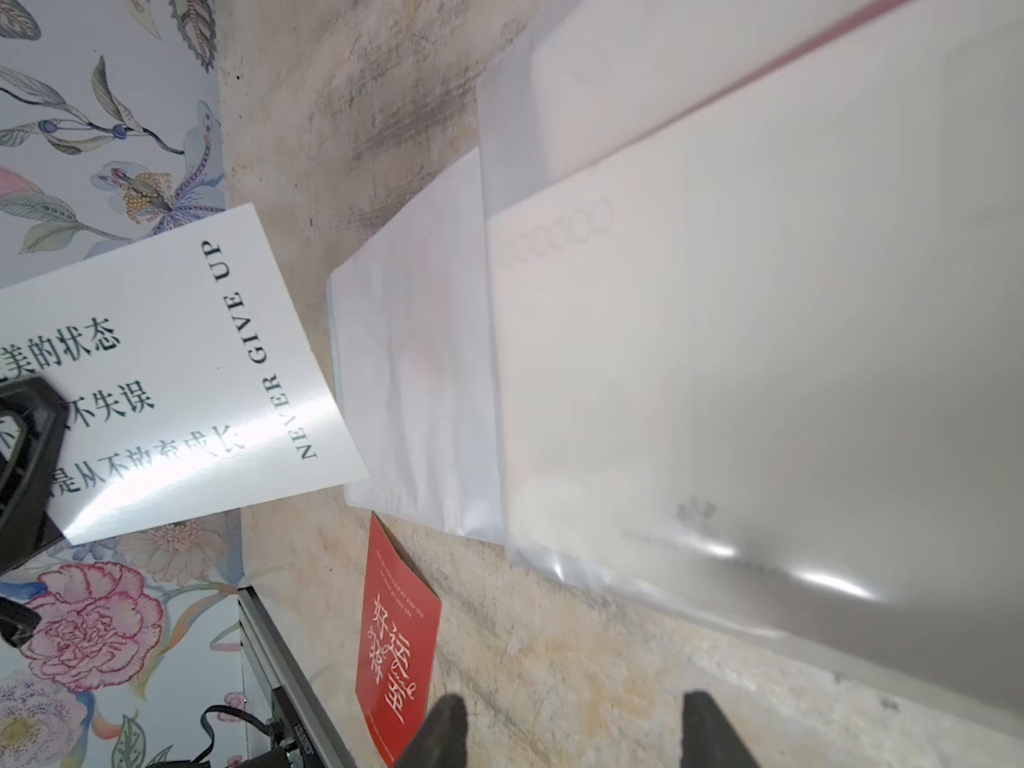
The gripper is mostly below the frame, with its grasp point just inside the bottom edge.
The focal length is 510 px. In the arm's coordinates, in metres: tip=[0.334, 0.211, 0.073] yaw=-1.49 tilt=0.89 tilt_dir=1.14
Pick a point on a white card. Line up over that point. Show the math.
White card: at (172, 357)
Spot straight below the gripper: (747, 629)
Gap right in the image ≈ -0.146 m
Gap up in the image ≈ 0.069 m
Image right, in the arm's axes = (cos(yaw), sin(yaw)) = (cos(-1.49), sin(-1.49)) = (0.081, -0.997)
Image up, in the arm's axes = (-sin(yaw), cos(yaw)) = (0.997, 0.081)
Move = gap right × image right + gap up × image up = -0.146 × (0.081, -0.997) + 0.069 × (0.997, 0.081) = (0.057, 0.151) m
Goal = tip + move = (0.334, 0.211) + (0.057, 0.151) = (0.391, 0.362) m
Distance to move = √(0.057² + 0.151²) = 0.161 m
Lined up already (within 0.02 m)? 0.161 ≥ 0.02, so no
